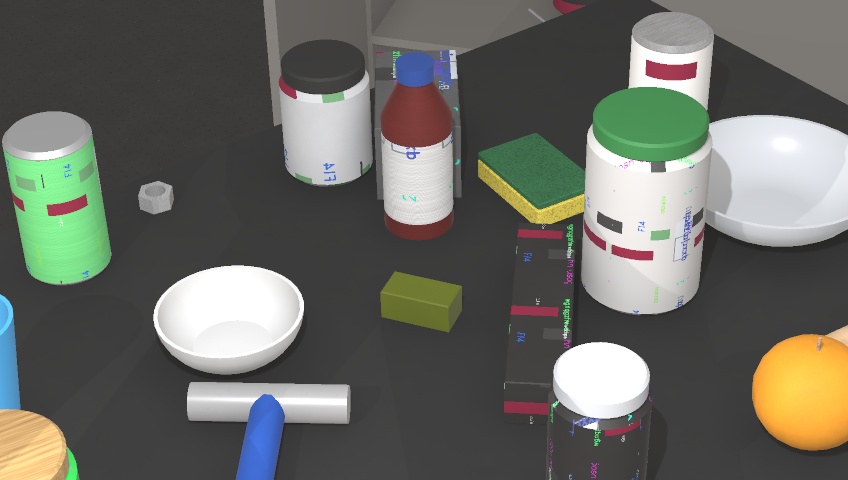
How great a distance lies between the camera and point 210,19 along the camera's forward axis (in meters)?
3.492

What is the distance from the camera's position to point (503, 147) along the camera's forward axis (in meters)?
1.390

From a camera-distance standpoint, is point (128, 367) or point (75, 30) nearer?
point (128, 367)

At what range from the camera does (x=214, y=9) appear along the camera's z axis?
352.8 centimetres

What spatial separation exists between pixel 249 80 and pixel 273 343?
2162mm

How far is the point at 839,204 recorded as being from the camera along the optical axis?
1.339m

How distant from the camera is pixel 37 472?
2.953ft

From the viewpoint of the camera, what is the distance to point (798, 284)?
1.271 metres

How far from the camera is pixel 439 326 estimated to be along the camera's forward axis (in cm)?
123.0

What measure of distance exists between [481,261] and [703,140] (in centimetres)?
21.8

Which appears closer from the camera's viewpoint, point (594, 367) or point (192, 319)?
point (594, 367)

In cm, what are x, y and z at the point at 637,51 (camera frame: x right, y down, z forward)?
(17.3, -15.2, 134.6)

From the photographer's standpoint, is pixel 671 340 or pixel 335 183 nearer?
pixel 671 340

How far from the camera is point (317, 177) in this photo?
1381 millimetres

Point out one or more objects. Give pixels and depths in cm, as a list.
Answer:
- box [538,318]: 118.3 cm
- jar [326,112]: 134.4 cm

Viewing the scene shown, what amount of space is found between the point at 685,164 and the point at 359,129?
31.3 centimetres

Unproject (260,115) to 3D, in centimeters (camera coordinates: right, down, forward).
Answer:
(-31.1, -23.7, 317.3)

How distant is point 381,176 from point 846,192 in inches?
14.80
